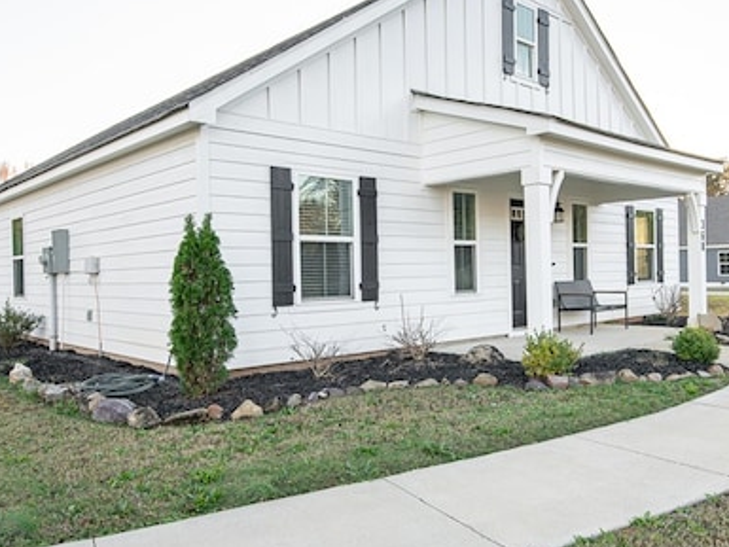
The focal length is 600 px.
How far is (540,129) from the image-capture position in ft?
22.8

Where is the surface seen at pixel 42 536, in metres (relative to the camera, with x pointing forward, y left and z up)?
(3.15, 1.62, -1.33)

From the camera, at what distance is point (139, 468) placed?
411 cm

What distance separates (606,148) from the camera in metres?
7.92

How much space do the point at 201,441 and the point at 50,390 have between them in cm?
266

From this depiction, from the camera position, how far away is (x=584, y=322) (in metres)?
11.2

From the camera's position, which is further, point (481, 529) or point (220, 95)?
point (220, 95)

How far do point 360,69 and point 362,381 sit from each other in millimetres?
4263

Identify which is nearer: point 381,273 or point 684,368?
point 684,368

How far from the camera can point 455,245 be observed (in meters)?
9.08

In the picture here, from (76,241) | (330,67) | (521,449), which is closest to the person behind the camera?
(521,449)

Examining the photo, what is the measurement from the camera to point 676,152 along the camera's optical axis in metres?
9.04

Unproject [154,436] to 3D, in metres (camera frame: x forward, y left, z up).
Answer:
(4.93, 1.68, -1.31)

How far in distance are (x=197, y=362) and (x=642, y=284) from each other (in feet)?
32.4

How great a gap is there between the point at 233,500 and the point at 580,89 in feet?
34.9

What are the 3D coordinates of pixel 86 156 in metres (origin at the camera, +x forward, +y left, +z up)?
(8.30, 3.74, 1.59)

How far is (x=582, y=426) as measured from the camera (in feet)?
15.8

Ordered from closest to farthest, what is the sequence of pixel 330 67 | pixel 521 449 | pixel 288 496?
pixel 288 496 → pixel 521 449 → pixel 330 67

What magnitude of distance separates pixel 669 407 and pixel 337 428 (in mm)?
3056

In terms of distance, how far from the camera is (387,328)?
8.20m

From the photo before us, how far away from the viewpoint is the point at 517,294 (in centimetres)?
989

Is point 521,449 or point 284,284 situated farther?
point 284,284

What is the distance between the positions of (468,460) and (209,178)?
13.7 feet
